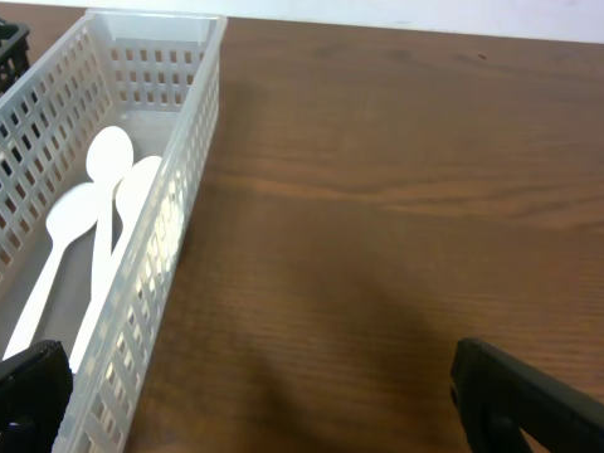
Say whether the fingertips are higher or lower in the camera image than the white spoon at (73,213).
Lower
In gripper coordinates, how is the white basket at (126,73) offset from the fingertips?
Left: 11.9 cm, then up: 4.2 cm, then forward: 32.7 cm
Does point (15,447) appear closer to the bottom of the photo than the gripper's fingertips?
Yes
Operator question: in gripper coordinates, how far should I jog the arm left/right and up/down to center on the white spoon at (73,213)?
Left: 13.5 cm, then down: 4.7 cm
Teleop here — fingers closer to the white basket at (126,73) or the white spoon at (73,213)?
The white spoon
